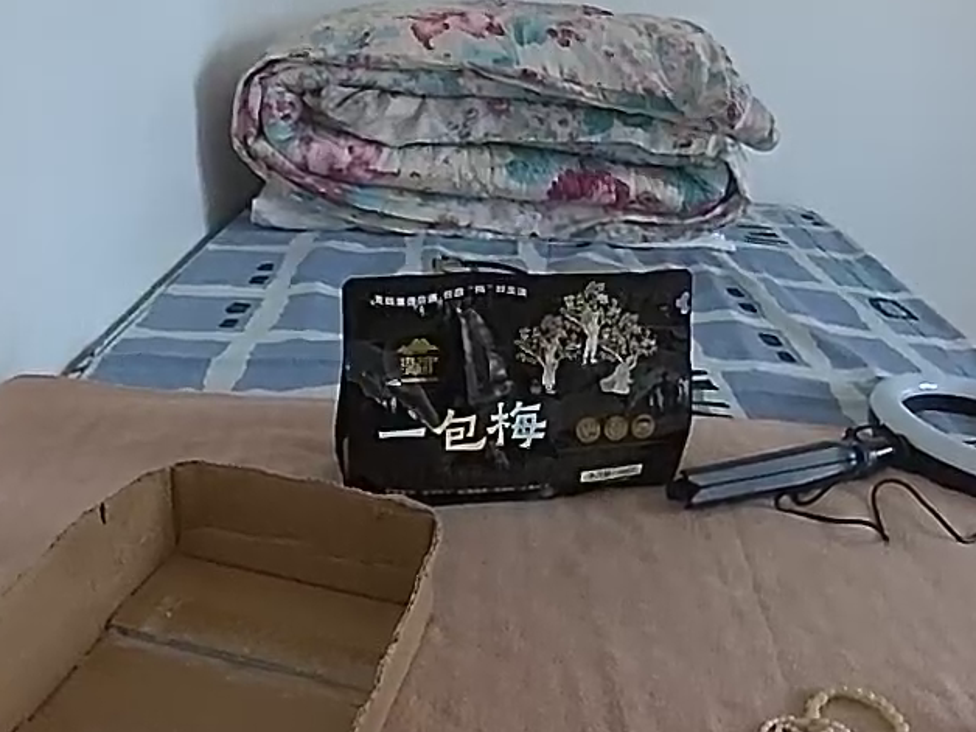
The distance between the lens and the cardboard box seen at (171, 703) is 44.1 cm.
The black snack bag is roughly 14.9 cm across.
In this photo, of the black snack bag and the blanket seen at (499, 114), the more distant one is the blanket.
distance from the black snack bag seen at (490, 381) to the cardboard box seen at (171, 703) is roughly 28.9 cm
